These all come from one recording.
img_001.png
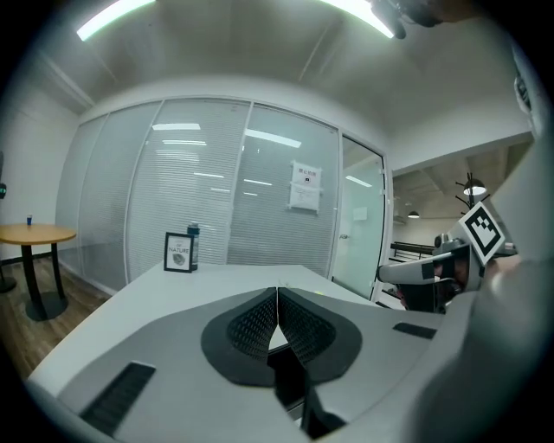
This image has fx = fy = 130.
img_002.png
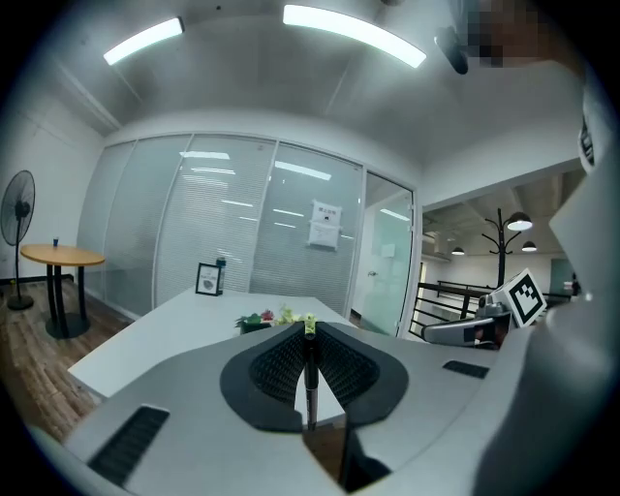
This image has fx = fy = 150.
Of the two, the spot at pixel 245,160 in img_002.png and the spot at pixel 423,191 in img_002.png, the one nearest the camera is the spot at pixel 245,160 in img_002.png.
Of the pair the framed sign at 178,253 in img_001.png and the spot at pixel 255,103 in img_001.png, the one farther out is the spot at pixel 255,103 in img_001.png.
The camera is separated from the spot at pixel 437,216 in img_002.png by two thousand five hundred twenty-six millimetres.
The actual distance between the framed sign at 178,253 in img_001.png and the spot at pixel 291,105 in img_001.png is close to one thousand eight hundred ninety-one millimetres.
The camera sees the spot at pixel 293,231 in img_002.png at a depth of one thousand four hundred eighty-six millimetres.
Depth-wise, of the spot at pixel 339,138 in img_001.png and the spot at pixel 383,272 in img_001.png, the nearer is the spot at pixel 383,272 in img_001.png.
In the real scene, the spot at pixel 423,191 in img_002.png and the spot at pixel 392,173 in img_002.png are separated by six hundred fifty-five millimetres, point to point.
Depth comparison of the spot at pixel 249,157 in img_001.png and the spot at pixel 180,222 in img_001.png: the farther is the spot at pixel 249,157 in img_001.png.
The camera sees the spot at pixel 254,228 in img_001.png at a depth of one thousand one hundred seventy-four millimetres.
